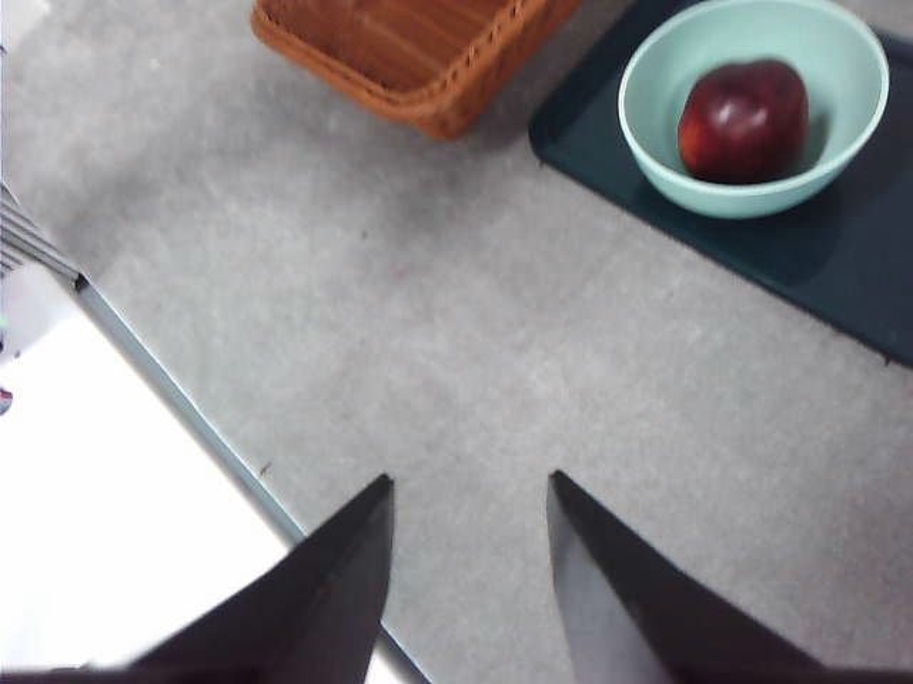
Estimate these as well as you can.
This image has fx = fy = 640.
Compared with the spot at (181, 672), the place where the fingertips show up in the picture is higher.
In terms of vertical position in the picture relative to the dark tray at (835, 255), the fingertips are further down.
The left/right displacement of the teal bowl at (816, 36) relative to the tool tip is 18 centimetres to the right.
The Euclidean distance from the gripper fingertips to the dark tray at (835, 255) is 28 centimetres.
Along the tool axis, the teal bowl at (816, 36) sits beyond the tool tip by 26 centimetres.
